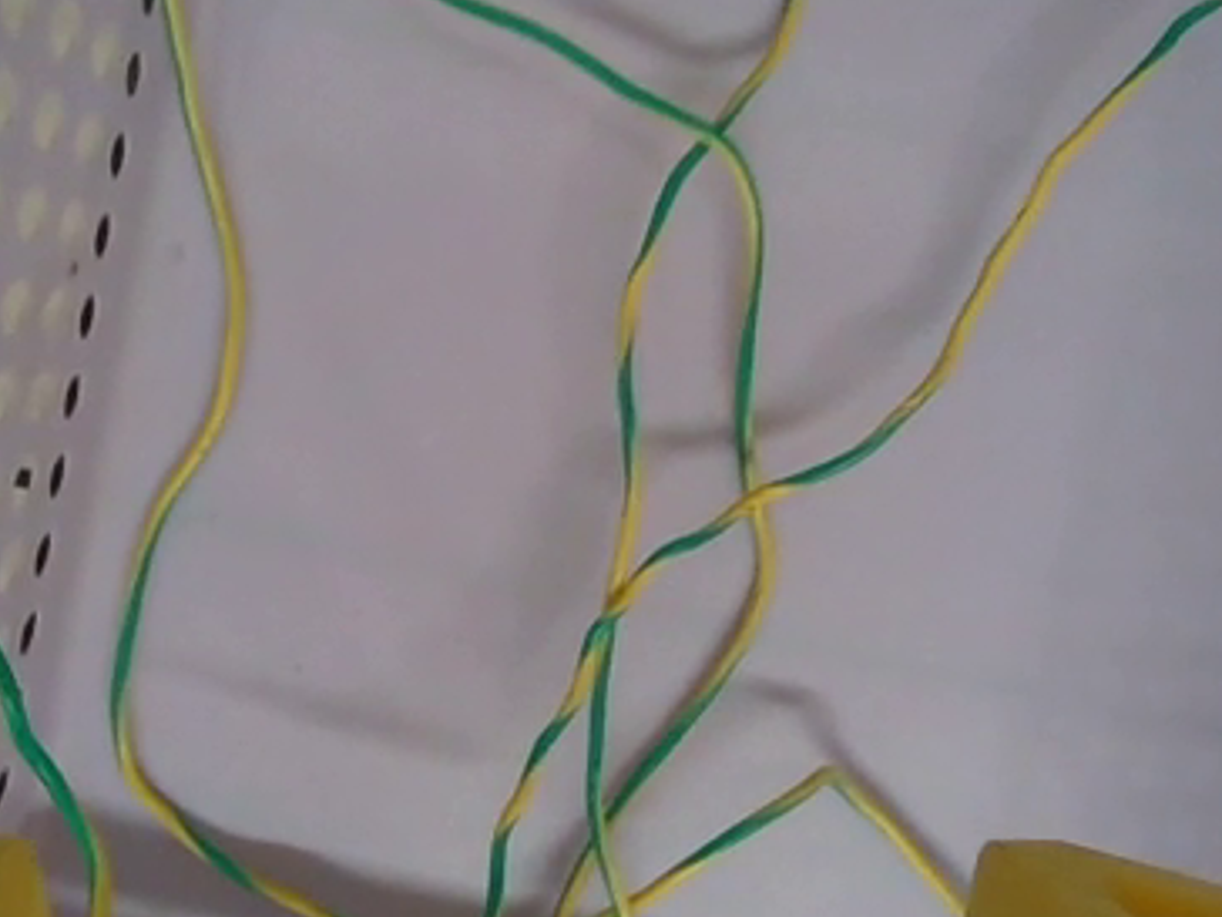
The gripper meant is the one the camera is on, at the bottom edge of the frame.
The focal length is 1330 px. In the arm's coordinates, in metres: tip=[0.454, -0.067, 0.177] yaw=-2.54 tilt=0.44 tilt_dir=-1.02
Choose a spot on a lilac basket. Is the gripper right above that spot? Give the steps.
Lilac basket: pixel (28, 45)
Where the gripper would land: (478, 575)
Gap right in the picture ≈ -0.066 m
Gap up in the picture ≈ 0.087 m
Picture right, in the arm's axes = (cos(yaw), sin(yaw)) = (cos(-2.54), sin(-2.54)) = (-0.824, -0.566)
Picture up, in the arm's axes = (-sin(yaw), cos(yaw)) = (0.566, -0.824)
Move = gap right * picture right + gap up * picture up = -0.066 * (-0.824, -0.566) + 0.087 * (0.566, -0.824) = (0.104, -0.034) m
New position = tip + move = (0.454, -0.067) + (0.104, -0.034) = (0.558, -0.101) m
Length of the move = sqrt(0.104^2 + (-0.034)^2) = 0.109 m
Lined up (within 0.02 m)? 0.109 >= 0.02, so no
